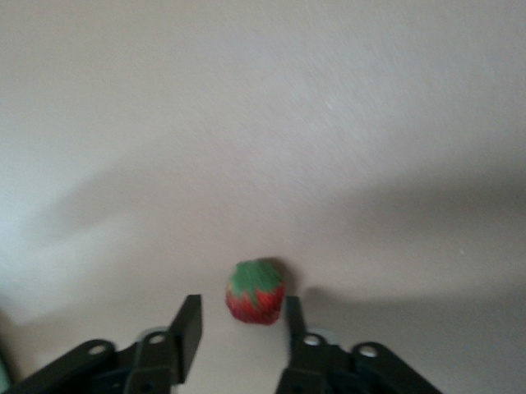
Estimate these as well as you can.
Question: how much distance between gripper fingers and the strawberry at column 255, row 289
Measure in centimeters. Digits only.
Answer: 1.4

